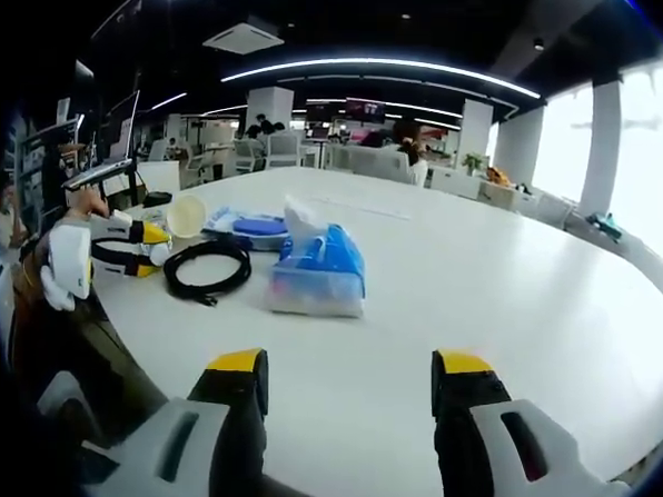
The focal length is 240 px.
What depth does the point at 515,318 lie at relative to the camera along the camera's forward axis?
0.24 metres

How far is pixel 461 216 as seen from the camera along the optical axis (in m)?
0.68

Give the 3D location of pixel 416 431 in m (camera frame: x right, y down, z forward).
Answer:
(0.061, 0.136, 0.126)

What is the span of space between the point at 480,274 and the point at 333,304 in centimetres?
27.7

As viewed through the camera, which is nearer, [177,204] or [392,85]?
[177,204]

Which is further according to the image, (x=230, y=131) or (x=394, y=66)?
(x=230, y=131)

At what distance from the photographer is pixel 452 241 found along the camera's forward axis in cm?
46.8

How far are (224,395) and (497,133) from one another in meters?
6.52

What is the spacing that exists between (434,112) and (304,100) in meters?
3.18

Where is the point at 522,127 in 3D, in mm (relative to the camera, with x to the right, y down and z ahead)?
(4091, -2671, 3328)

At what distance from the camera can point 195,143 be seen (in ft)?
14.72

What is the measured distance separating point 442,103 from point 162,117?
6.80 m

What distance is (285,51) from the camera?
11.026 ft

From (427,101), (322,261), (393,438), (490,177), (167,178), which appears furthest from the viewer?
(427,101)

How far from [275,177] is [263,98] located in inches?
201.61

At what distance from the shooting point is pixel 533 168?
10.085ft

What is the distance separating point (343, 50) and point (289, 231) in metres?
4.76

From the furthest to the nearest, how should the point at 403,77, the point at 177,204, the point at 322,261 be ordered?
the point at 403,77
the point at 177,204
the point at 322,261

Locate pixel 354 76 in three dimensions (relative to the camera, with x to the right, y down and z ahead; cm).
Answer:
(47.7, -401.9, 439.3)

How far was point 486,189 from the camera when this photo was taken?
281.5 centimetres

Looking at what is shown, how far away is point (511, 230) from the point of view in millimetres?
625

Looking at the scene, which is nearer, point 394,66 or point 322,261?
point 322,261

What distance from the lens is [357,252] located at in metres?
0.27
